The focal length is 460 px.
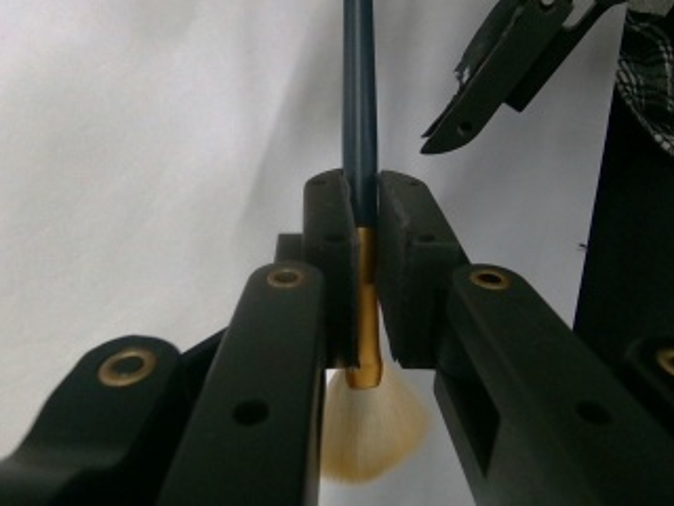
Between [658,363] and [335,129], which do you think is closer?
[658,363]

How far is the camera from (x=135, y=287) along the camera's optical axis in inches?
6.36

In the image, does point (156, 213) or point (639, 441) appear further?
point (156, 213)

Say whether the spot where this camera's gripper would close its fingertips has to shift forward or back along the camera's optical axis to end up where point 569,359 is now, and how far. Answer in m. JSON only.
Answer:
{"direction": "back", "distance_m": 0.047}

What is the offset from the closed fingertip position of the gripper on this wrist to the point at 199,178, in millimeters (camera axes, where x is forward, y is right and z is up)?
(65, -56, 24)

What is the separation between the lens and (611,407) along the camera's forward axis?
2.11 inches

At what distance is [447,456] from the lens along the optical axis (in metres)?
0.154

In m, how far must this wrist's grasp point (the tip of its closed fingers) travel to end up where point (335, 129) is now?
0.087

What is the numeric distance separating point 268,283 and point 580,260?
0.471 feet

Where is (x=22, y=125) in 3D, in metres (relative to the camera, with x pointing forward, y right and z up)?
(0.171, -0.119, 0.048)

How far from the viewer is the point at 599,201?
19.2cm

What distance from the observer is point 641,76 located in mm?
220

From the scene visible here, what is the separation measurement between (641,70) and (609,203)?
82 millimetres

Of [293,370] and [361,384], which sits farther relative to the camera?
[361,384]

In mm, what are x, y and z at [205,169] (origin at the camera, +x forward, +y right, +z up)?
(174, -50, 32)

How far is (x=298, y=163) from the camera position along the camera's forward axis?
17.7cm

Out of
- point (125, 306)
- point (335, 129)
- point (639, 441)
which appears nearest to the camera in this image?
point (639, 441)

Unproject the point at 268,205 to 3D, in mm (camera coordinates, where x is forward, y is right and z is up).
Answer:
(173, -26, 18)

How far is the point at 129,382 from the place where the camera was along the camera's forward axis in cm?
6.0

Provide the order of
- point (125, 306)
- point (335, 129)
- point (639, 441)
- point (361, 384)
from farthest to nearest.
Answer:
point (335, 129), point (125, 306), point (361, 384), point (639, 441)

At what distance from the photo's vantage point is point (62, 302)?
158mm

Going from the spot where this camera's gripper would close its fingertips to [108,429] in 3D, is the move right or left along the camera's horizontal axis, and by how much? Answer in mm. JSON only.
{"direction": "left", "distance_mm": 31}

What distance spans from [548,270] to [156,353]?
0.152 meters

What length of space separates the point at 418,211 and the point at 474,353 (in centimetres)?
3.2

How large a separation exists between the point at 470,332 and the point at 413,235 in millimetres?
21

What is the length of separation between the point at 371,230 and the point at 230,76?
11.5 centimetres

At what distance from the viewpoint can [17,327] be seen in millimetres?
155
